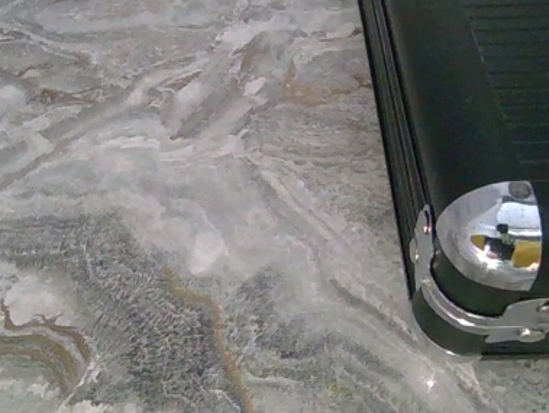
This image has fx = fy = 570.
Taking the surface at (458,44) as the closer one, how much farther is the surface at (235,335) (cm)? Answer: 2.9
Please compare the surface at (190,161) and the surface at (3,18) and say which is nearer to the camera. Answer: surface at (190,161)
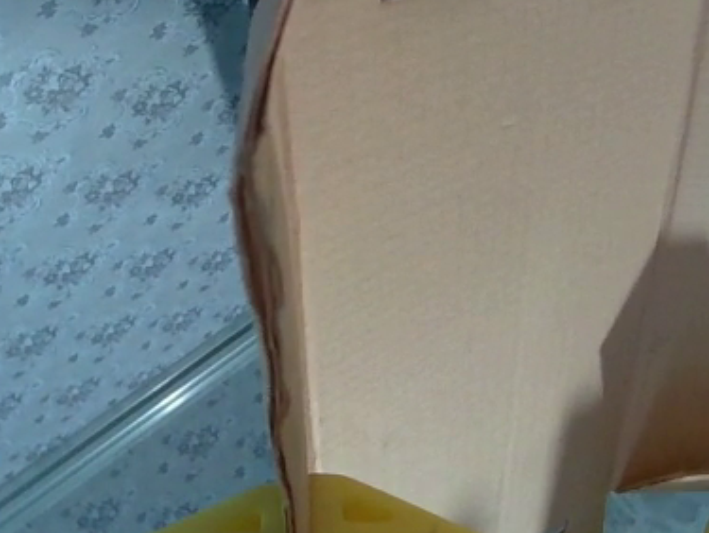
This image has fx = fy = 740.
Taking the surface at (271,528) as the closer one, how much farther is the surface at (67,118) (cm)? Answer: 43.5
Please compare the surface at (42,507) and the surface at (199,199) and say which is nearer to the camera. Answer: surface at (199,199)
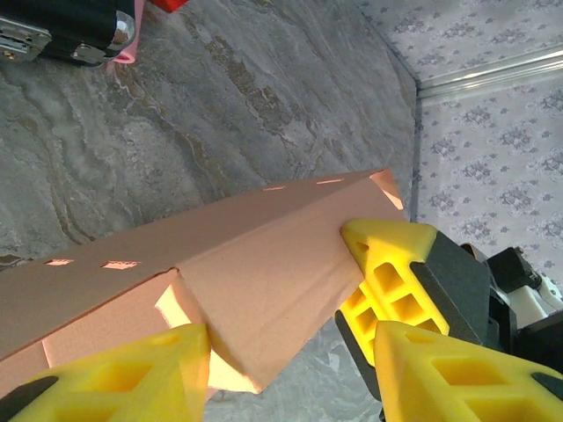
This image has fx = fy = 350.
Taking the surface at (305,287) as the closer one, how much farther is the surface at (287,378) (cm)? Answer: 26.0
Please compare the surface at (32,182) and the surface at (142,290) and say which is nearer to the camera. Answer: surface at (142,290)
